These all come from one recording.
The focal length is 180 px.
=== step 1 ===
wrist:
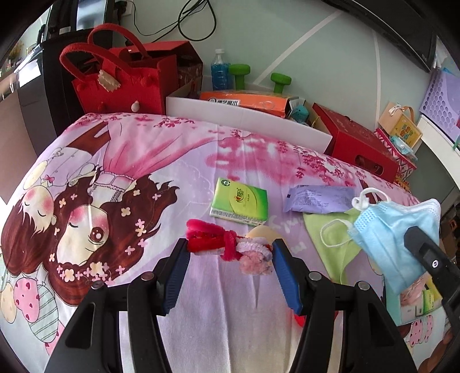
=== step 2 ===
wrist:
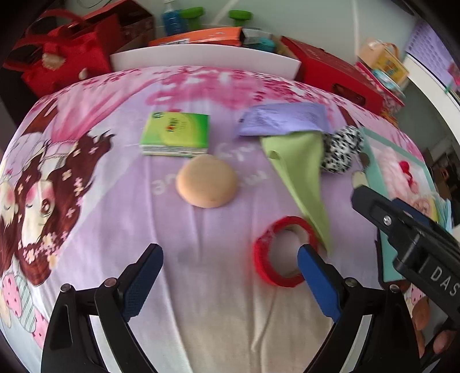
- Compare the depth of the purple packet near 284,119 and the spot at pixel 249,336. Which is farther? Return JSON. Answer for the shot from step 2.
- {"value": "purple packet near 284,119"}
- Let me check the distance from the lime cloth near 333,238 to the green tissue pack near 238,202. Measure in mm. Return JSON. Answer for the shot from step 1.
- {"value_mm": 124}
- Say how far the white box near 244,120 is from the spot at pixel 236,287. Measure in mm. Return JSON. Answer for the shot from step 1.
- {"value_mm": 331}
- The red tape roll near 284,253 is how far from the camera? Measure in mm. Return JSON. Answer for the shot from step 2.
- {"value_mm": 137}
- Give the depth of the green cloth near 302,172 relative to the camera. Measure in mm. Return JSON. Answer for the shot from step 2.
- {"value_mm": 143}
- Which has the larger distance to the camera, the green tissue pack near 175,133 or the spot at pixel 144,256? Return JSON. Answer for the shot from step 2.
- {"value": "green tissue pack near 175,133"}
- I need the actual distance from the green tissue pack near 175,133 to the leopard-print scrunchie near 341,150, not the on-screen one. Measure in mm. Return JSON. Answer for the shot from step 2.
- {"value_mm": 158}
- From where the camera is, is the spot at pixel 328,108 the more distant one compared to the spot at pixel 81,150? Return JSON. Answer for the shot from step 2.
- {"value": true}
